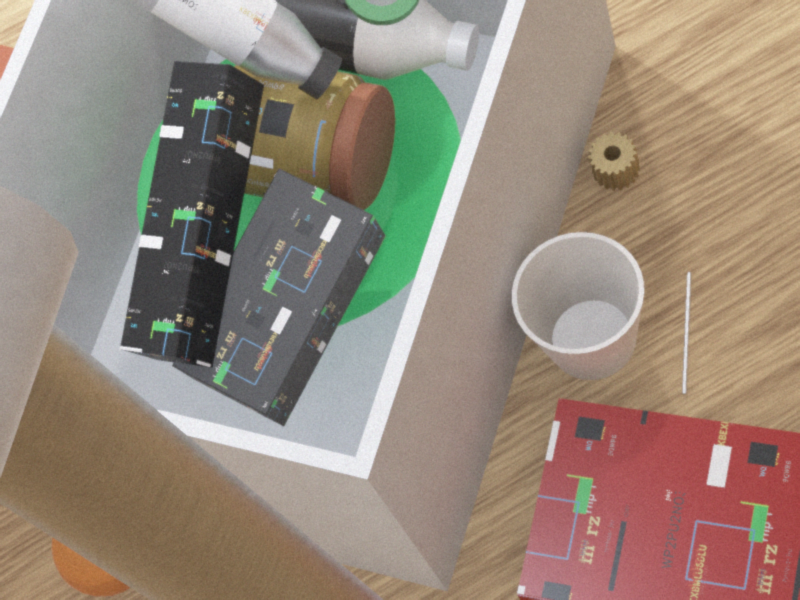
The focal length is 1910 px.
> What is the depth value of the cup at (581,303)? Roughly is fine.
About 1.2 m.
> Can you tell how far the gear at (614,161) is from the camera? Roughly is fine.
About 1.3 m.
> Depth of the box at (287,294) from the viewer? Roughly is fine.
About 1.1 m.
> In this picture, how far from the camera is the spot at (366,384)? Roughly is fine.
About 1.3 m.
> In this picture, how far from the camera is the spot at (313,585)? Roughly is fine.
About 0.7 m.
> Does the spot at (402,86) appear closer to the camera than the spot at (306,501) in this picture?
No.
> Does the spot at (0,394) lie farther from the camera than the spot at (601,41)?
No.
